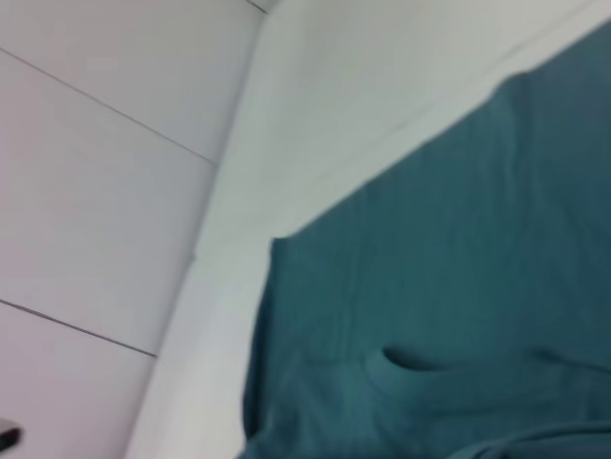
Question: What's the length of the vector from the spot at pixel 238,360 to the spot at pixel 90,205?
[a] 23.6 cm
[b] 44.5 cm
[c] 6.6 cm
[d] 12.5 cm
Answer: [b]

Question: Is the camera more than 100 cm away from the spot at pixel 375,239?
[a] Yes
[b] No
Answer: [b]

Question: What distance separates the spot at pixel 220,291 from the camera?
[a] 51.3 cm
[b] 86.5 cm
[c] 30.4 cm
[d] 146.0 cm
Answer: [b]

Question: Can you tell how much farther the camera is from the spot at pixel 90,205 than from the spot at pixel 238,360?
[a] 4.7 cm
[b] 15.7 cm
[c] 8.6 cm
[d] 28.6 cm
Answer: [d]

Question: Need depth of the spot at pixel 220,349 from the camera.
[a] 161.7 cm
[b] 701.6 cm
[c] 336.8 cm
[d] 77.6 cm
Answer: [d]

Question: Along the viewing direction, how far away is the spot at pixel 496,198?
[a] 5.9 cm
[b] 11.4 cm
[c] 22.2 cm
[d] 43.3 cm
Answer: [d]

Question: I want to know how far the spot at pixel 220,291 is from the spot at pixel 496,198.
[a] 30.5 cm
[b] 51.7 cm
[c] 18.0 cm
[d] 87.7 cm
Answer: [b]

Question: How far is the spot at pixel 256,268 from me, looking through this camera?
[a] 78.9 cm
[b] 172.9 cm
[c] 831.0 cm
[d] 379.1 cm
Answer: [a]

